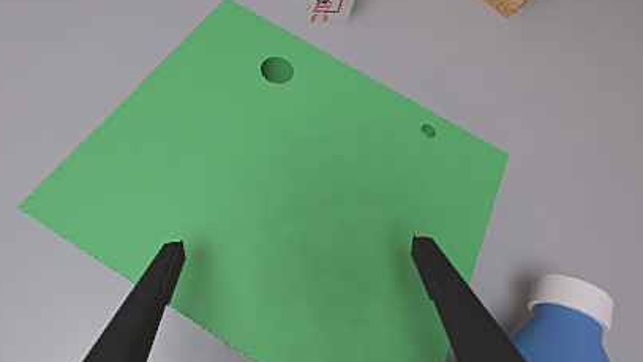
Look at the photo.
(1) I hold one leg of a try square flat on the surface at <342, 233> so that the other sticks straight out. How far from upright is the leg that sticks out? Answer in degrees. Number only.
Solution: 0
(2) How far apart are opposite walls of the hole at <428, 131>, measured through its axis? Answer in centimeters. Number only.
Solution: 0.8
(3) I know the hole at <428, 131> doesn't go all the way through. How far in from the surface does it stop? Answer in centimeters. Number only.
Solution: 0.8
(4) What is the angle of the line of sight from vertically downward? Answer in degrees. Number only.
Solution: 26
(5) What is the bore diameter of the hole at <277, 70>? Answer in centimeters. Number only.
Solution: 1.8
